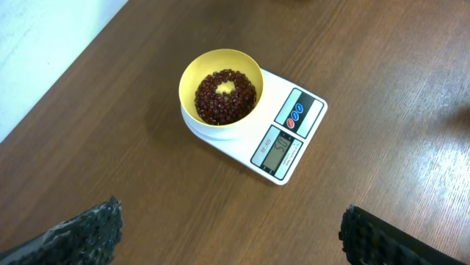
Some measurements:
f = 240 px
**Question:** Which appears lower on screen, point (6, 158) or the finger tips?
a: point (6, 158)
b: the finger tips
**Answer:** b

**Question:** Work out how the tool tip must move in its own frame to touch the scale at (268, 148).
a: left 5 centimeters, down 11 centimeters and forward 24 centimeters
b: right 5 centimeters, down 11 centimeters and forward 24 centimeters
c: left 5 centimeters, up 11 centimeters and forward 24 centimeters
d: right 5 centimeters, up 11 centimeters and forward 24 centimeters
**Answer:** b

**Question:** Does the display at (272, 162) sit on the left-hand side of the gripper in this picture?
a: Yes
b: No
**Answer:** b

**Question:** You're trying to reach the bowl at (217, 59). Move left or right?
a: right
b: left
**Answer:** b

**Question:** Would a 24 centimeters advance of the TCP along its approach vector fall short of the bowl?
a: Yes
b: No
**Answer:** a

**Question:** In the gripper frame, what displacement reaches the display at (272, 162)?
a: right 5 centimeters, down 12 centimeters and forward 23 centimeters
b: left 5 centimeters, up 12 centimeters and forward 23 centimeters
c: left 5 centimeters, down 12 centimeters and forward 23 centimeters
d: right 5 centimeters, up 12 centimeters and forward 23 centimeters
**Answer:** a

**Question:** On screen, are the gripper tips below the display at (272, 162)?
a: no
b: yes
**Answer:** b

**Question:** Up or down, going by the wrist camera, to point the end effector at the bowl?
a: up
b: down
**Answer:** a

